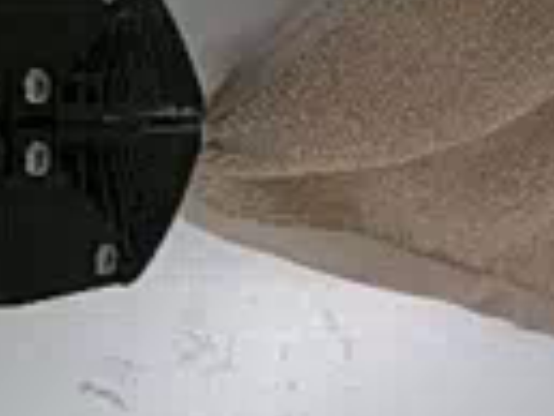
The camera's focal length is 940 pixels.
Q: Tell which is farther away: the spot at (109, 302) or the spot at (350, 79). Answer in JSON.
A: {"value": "spot at (109, 302)"}
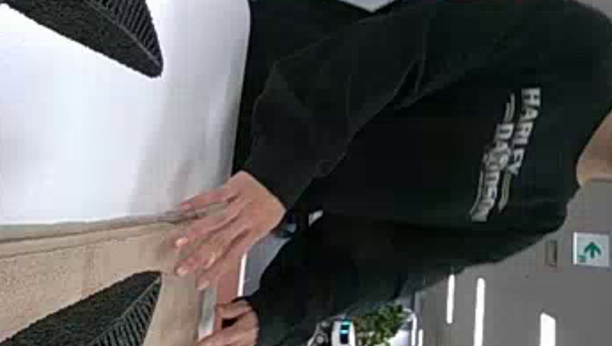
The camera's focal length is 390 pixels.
Q: Tell which is farther away: the spot at (602, 327) or the spot at (421, 196). Answer in JSON.
A: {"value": "spot at (602, 327)"}
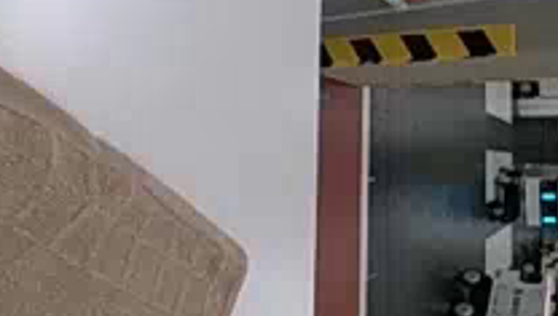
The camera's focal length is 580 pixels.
Q: Tell which is farther away: the spot at (76, 121) or the spot at (454, 290). Answer in JSON.
A: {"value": "spot at (454, 290)"}
